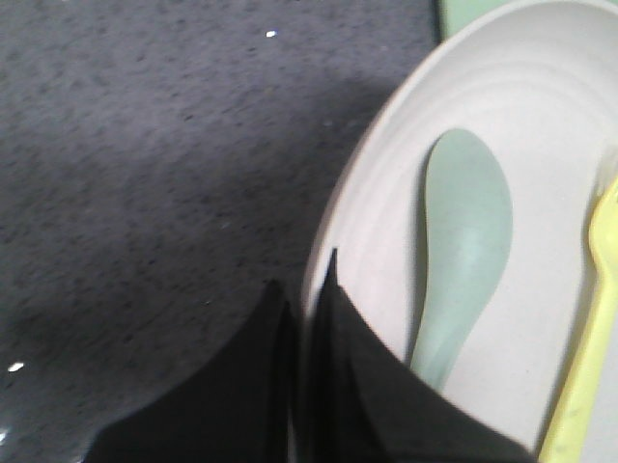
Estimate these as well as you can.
Query: Give the true size of the grey-green spoon near (x=468, y=207) along its longest axis. I need it in cm. Roughly is fine.
Result: About 8 cm.
